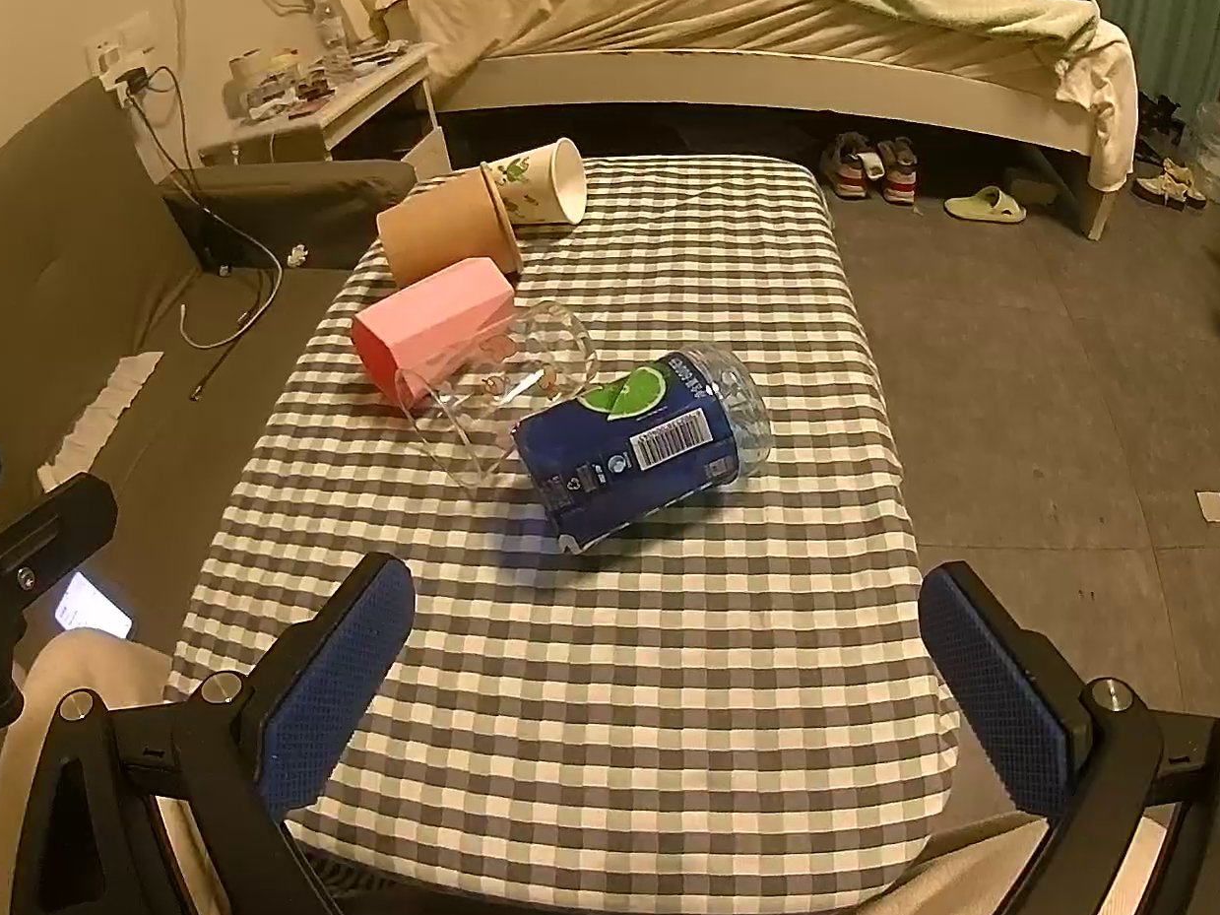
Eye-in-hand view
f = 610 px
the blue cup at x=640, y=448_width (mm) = 61
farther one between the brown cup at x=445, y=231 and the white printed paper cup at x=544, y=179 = white printed paper cup
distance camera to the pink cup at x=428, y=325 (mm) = 330
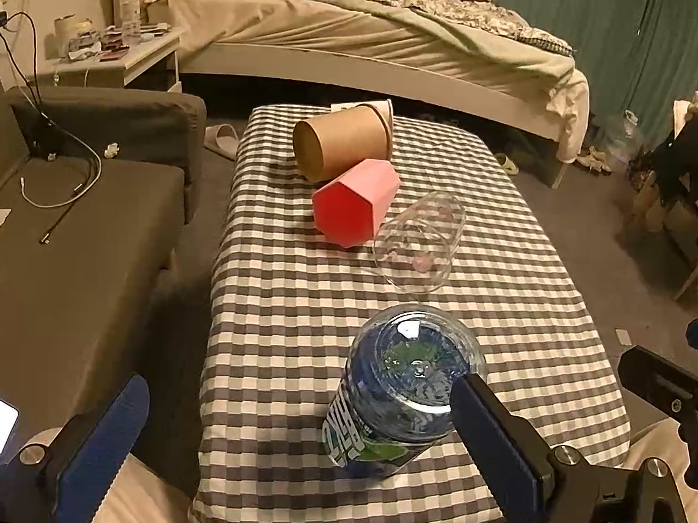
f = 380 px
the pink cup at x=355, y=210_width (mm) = 61
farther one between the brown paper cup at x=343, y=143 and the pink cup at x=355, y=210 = brown paper cup
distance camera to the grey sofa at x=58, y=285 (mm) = 541
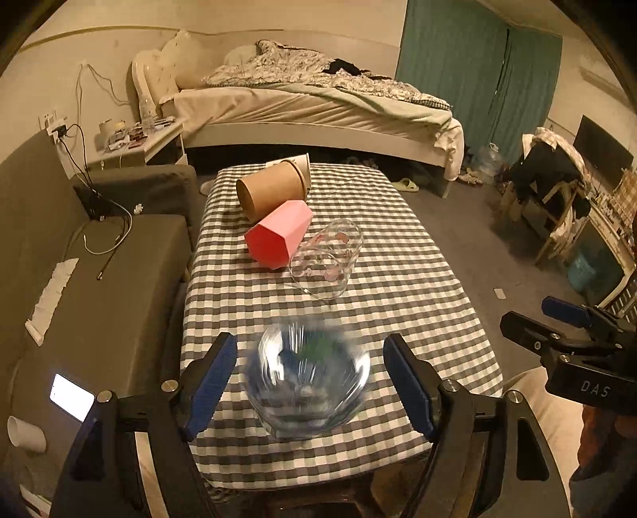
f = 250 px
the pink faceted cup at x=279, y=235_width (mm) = 57
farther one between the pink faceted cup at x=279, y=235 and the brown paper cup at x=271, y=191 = brown paper cup
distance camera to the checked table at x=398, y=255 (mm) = 369
